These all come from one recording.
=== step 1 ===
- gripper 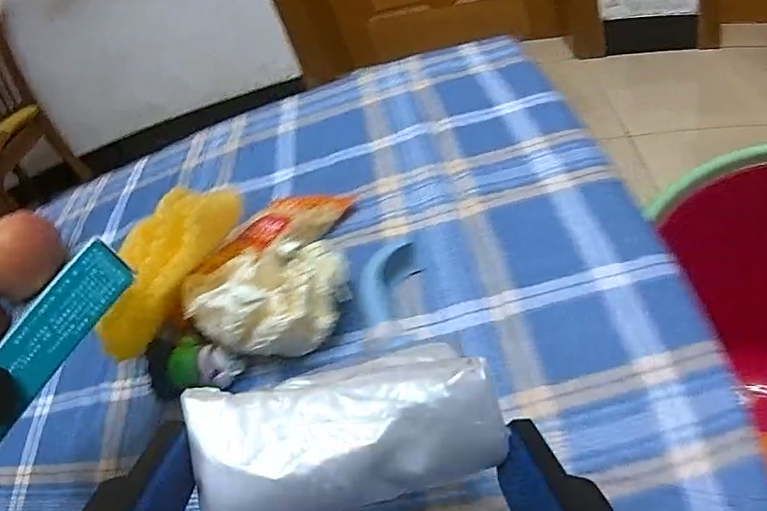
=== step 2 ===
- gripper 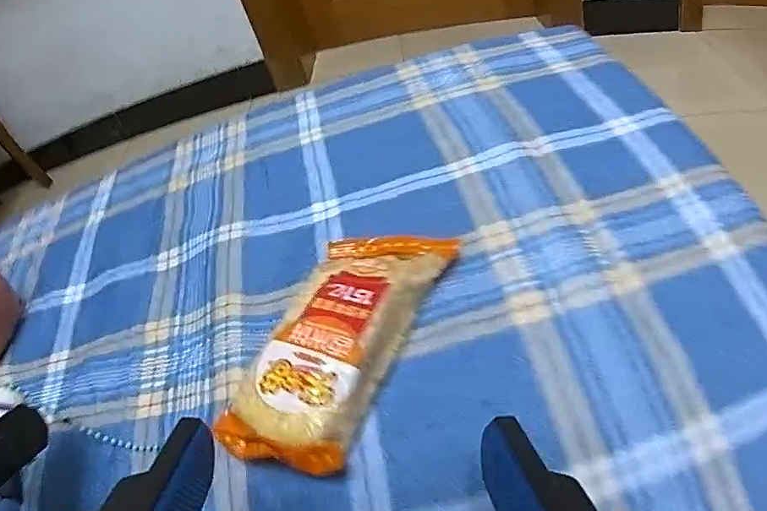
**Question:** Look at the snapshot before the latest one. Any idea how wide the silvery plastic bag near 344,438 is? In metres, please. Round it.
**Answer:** 0.03 meters.

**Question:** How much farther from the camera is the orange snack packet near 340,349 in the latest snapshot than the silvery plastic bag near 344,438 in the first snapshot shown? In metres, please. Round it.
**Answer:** 0.06 meters.

